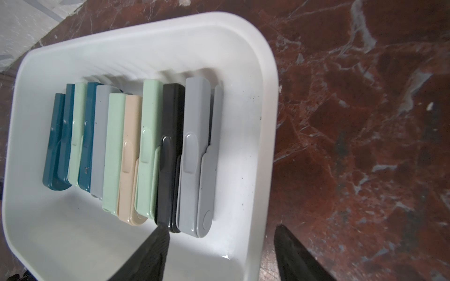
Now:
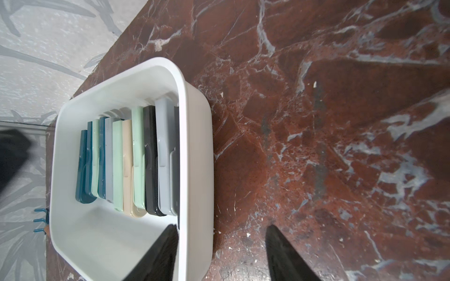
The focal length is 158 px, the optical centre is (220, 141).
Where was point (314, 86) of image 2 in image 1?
[428, 109]
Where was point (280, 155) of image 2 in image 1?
[357, 187]
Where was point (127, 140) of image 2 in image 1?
[133, 123]
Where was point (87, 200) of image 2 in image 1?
[59, 186]
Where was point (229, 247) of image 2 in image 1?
out of view
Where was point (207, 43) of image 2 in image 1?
[265, 11]
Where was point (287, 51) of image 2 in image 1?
[395, 51]
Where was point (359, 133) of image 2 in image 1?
out of view
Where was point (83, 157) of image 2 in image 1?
[57, 131]
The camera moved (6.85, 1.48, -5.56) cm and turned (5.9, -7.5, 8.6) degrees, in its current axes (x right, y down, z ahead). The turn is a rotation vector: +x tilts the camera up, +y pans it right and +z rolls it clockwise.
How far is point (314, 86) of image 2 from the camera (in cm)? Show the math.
In image 1: (428, 109)
Lens distortion: small
With the camera's turn undone = (428, 109) rotated by (-5.9, 7.5, -8.6) degrees = (481, 83)
Shift in x = 481 - 314 = 167 px
Pixels from centre = 481 - 220 = 261 px
Depth = (focal length * move right - pixels from centre * move ahead) / shift = (158 * 6.85 - 261 * (-5.56)) / 167 = (1082.3 - (-1451.16)) / 167 = 2533.46 / 167 = 15.2 cm
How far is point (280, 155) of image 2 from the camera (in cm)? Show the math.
In image 1: (357, 187)
Lens distortion: small
With the camera's turn undone = (357, 187) rotated by (-5.9, 7.5, -8.6) degrees = (412, 186)
Shift in x = 412 - 280 = 132 px
Pixels from centre = 412 - 220 = 192 px
Depth = (focal length * move right - pixels from centre * move ahead) / shift = (158 * 6.85 - 192 * (-5.56)) / 132 = (1082.3 - (-1067.52)) / 132 = 2149.82 / 132 = 16.3 cm
